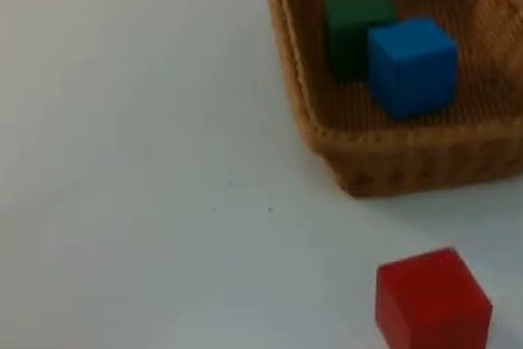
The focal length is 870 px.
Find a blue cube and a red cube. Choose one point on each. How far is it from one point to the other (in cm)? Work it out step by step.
Blue cube: pixel (411, 55), depth ~ 61.7 cm
Red cube: pixel (434, 310), depth ~ 46.9 cm
Offset across the image ~ 17.2 cm
Depth offset = 61.7 - 46.9 = 14.8 cm
Straight-line distance = sqrt(offset across the image**2 + depth offset**2) = sqrt(17.2**2 + 14.8**2) = 22.7 cm
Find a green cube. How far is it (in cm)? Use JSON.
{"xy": [351, 12], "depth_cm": 66.4}
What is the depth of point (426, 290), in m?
0.479
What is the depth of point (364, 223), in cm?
59.1
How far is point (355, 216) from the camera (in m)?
0.596
